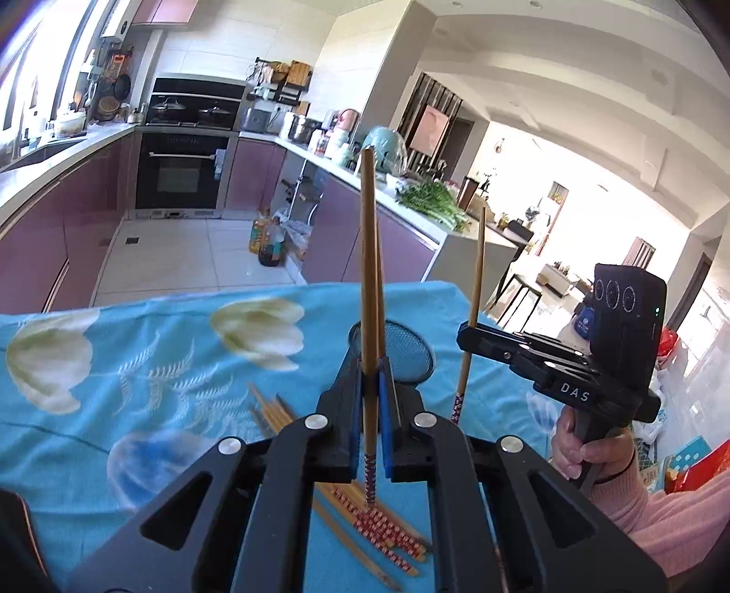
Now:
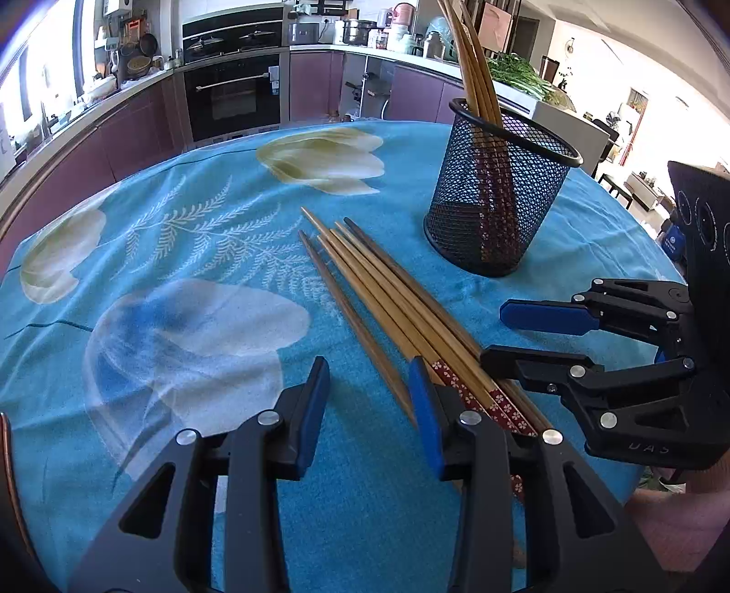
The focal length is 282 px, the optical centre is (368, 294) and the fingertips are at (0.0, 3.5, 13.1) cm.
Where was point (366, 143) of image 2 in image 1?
[291, 314]
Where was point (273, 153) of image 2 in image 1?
[223, 322]
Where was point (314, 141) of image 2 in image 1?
[253, 313]
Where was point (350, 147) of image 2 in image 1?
[279, 319]
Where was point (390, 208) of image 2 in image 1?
[307, 383]
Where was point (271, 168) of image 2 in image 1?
[222, 336]
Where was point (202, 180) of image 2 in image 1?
[172, 340]
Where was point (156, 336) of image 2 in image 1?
[168, 468]
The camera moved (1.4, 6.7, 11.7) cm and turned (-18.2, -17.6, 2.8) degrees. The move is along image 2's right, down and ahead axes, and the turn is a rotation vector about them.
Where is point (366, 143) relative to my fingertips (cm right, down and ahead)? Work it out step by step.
In image 1: (291, 314)
Lens distortion: too large to triangulate
Estimated depth ≈ 26.8 cm
Right of the camera ≈ -0.2 cm
Down from the camera ≈ -16.0 cm
From the fingertips = (right, down, depth) − fingertips = (-0.2, -16.0, 26.8) − (0.0, 3.5, 13.1) = (-0.2, -19.5, 13.7) cm
Between the fingers? no
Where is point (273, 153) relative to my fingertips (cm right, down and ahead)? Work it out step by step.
In image 1: (223, 322)
Lens distortion: too large to triangulate
Estimated depth ≈ 23.1 cm
Right of the camera ≈ -8.9 cm
Down from the camera ≈ -13.3 cm
From the fingertips = (right, down, depth) − fingertips = (-8.9, -13.3, 23.1) − (0.0, 3.5, 13.1) = (-8.9, -16.8, 10.0) cm
Between the fingers? no
